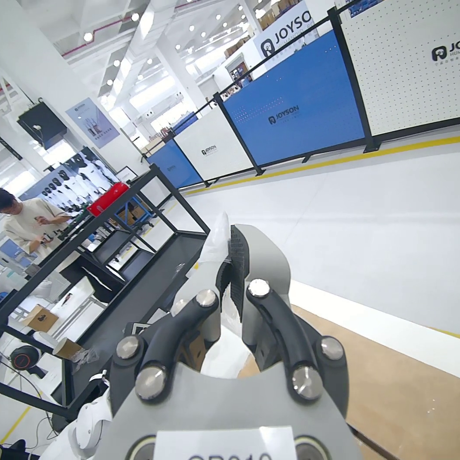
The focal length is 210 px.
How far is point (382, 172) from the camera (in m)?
1.659
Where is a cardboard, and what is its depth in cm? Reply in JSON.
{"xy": [418, 411], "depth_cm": 22.8}
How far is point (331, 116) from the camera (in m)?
1.940
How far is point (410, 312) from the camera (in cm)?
92.0
